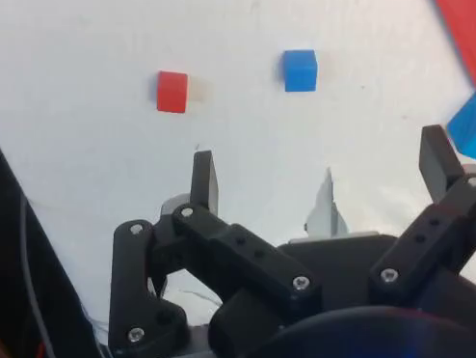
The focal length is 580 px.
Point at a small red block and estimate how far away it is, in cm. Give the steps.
Position in the image: (171, 89)
Edge pixels: (170, 111), (173, 72)
Span in pixels = sqrt((173 - 170)**2 + (111 - 72)**2) = 39 px
Actual span ~ 3.8 cm
Distance from the camera = focal length * actual span / span in pixels = 580 * 3.8 / 39 = 56.5 cm
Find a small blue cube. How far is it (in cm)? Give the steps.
Position in the image: (299, 61)
Edge pixels: (300, 50), (300, 91)
Span in pixels = 91 - 50 = 41 px
Actual span ~ 3.8 cm
Distance from the camera = focal length * actual span / span in pixels = 580 * 3.8 / 41 = 53.8 cm
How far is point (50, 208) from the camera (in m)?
0.744
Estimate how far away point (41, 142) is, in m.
0.664
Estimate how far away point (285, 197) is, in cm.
72.3
